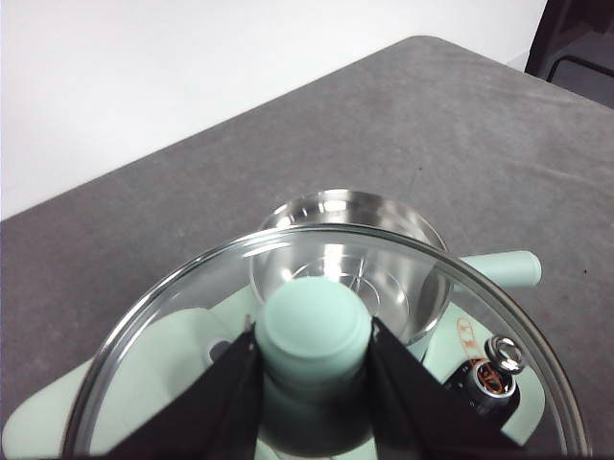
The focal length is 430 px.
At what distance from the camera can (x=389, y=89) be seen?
0.770m

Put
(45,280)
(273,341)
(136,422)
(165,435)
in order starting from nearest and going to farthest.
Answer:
(165,435) → (273,341) → (136,422) → (45,280)

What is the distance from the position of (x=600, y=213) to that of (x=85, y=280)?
0.641 metres

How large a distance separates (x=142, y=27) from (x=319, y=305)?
21.52 inches

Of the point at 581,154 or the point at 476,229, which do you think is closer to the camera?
the point at 476,229

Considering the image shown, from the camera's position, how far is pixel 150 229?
54.4 centimetres

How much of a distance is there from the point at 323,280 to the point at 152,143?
23.32 inches

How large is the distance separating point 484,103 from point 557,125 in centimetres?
12.0

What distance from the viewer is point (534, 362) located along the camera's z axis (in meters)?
0.146

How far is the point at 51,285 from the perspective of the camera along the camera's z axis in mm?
491

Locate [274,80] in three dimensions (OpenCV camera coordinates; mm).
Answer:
(-66, -249, 726)

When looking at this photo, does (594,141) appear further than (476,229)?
Yes

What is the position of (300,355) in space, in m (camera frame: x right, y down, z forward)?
(-0.003, 0.028, 0.099)

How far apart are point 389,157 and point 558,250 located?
0.833ft

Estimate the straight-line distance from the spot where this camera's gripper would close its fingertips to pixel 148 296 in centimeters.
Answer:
7.8

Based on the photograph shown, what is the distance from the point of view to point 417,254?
183mm

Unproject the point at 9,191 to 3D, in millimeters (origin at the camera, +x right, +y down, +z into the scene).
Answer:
(-378, -49, 542)

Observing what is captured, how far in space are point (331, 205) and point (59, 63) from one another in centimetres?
36.8

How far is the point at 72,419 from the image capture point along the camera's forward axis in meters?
0.139

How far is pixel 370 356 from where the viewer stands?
0.100 m

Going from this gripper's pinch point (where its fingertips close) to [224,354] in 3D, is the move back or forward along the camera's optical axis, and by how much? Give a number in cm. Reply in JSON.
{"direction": "back", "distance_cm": 2.3}

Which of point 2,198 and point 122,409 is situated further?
point 2,198

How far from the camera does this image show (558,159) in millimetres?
646

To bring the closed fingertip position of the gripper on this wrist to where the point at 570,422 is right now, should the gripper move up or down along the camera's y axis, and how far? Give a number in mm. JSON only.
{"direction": "down", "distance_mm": 28}

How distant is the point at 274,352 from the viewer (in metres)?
0.101

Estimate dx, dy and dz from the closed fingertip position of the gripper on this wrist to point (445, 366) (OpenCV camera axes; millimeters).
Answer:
(110, 86, 247)

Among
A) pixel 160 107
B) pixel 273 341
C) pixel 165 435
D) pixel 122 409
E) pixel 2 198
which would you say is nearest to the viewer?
pixel 165 435
